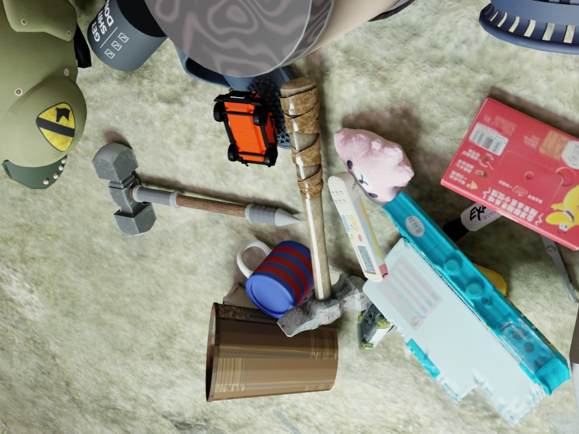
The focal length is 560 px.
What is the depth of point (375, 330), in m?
0.729
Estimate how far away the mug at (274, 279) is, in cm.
76.5
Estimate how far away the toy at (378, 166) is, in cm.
59.1
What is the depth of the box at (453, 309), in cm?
57.9
